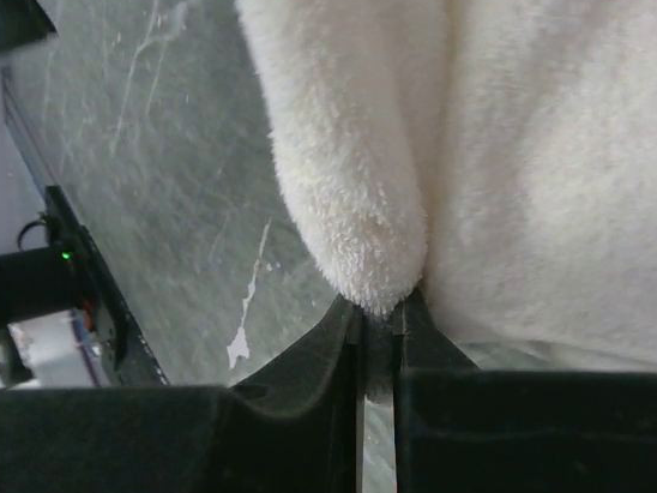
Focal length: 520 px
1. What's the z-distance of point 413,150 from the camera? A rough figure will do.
Approx. 146 mm
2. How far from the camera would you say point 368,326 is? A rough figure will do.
Approx. 115 mm
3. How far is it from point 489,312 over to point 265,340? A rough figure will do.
Approx. 157 mm
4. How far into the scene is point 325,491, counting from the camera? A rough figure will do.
Approx. 64 mm
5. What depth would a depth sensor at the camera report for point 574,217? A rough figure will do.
Approx. 114 mm
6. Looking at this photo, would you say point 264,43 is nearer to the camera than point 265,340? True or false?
True
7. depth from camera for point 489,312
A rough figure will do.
Approx. 140 mm
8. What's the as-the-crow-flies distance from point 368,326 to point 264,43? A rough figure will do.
Approx. 73 mm
